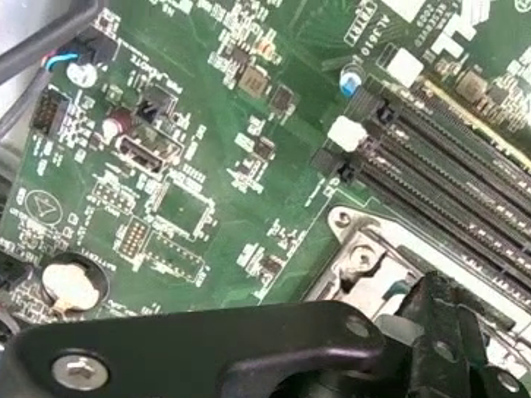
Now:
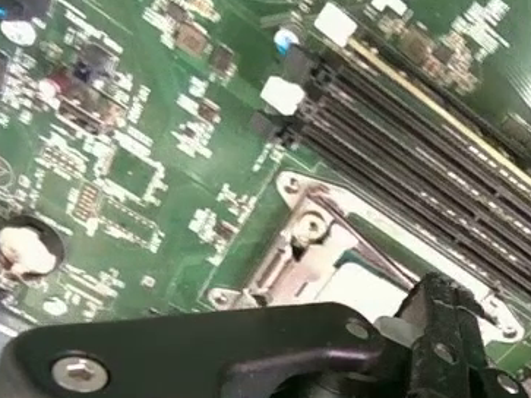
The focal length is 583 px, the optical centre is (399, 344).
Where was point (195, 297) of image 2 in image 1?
hidden
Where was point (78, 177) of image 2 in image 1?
[128, 214]
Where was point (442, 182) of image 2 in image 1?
[491, 214]
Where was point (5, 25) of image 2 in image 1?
[71, 69]
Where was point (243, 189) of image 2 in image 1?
[293, 224]
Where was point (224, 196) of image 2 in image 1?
[274, 231]
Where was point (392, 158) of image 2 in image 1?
[444, 193]
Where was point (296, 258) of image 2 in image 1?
[345, 290]
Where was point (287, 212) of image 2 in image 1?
[337, 246]
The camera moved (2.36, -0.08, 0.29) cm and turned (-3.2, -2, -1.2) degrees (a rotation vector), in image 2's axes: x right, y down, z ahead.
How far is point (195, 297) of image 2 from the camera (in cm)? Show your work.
Match in image 1: hidden, so can't triangulate
Depth by eye ~ 22.0 cm
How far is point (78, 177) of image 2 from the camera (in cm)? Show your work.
Match in image 1: (128, 214)
Lens distortion: small
With the camera's turn undone = (128, 214) rotated by (3.2, 2, 1.2) degrees = (152, 176)
Disparity in x = 152 - 78 = 74 px
Pixels from centre = 152 - 399 = -247 px
Depth = (focal length * move right - pixels from centre * move ahead) / disparity = (583 * 2.36 - (-247) * 0.29) / 74 = (1375.88 - (-71.63)) / 74 = 1447.51 / 74 = 19.6 cm
